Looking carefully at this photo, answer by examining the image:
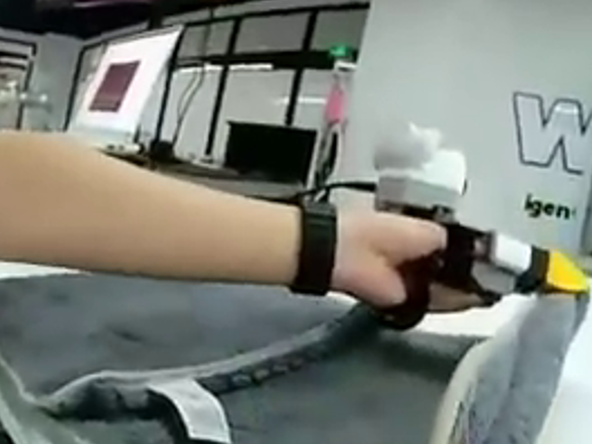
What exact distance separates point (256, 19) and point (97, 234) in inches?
192.49

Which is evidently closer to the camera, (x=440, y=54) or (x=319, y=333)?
(x=319, y=333)

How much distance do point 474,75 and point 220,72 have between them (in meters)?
2.996

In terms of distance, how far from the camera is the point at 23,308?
1.046 ft

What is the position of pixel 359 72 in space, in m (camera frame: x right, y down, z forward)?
(0.396, -1.005, 3.061)

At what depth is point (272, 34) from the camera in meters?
4.513

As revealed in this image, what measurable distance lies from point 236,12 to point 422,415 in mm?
5173

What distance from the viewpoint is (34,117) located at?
16.832 ft

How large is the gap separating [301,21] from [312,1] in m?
0.229

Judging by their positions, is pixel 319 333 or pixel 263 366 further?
pixel 319 333

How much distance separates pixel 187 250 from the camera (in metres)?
0.281

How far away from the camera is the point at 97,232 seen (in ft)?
0.859

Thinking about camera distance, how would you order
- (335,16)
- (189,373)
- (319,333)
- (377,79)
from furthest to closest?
(335,16), (377,79), (319,333), (189,373)

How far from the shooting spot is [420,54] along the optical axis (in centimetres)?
284.4

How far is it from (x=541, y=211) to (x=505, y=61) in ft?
3.132

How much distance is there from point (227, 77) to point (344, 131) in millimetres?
2222

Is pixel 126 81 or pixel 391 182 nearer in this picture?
pixel 391 182

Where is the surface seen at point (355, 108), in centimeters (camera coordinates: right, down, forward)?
(37.4, -75.1, 306.4)

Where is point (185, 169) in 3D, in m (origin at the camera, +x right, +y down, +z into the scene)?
(-0.666, -0.311, 2.752)

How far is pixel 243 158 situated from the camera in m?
4.122

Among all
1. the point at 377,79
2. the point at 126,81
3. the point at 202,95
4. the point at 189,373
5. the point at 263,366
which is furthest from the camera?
the point at 202,95

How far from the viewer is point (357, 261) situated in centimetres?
32.0

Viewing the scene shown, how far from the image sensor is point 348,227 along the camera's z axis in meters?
0.321
